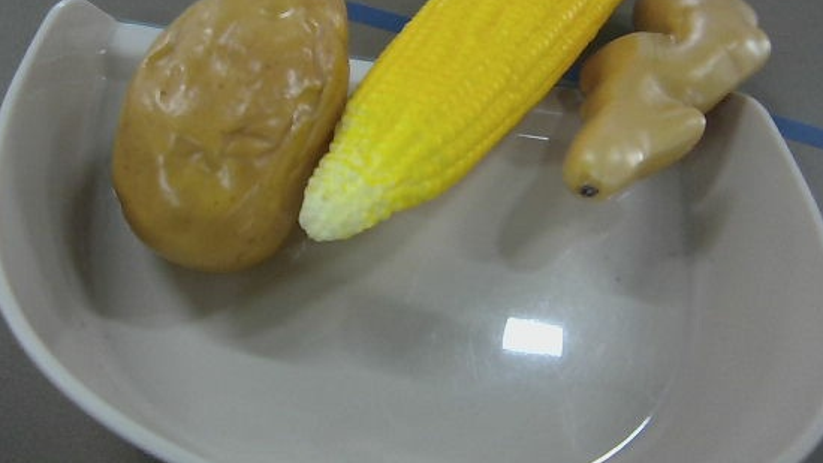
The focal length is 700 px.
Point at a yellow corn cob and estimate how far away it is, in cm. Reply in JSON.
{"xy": [491, 41], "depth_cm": 21.1}
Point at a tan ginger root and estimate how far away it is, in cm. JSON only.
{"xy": [651, 84], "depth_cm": 22.6}
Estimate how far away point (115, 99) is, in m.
0.24
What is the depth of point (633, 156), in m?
0.21
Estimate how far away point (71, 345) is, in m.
0.19
